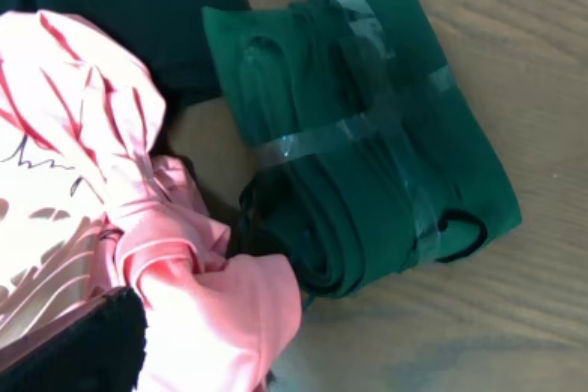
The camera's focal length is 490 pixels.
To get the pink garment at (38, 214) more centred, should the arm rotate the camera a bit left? Yes.
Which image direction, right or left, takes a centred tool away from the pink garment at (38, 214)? Right.
